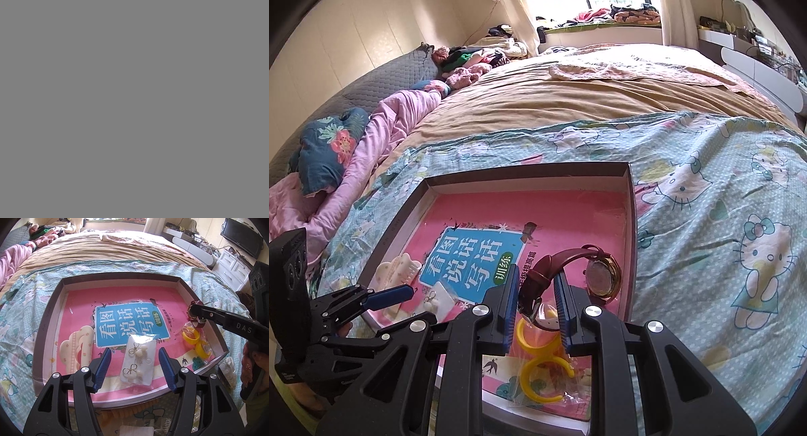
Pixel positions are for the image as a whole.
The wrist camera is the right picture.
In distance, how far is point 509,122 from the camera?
1.402ft

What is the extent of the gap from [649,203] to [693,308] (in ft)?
0.359

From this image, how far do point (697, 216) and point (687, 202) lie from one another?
0.067ft

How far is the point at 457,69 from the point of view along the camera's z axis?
1.253 m

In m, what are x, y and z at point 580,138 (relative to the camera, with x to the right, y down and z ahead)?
(0.066, -0.124, 0.286)

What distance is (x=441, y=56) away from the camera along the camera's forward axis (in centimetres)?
139.4

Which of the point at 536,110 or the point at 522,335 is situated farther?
the point at 536,110

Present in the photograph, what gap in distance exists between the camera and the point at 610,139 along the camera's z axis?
26.8cm

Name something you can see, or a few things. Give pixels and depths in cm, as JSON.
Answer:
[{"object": "watch", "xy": [592, 278], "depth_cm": 14.4}]

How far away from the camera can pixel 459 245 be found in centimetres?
22.7

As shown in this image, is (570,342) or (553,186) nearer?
(570,342)

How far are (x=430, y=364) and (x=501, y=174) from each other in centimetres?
22.2

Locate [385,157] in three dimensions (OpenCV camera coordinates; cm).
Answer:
(-64.5, -27.4, 68.2)

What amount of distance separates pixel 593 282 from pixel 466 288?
0.398 ft

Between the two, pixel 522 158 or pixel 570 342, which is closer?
pixel 570 342

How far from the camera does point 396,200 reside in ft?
1.228

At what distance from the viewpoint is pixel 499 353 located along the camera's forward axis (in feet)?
0.209

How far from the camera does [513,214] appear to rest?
234 millimetres
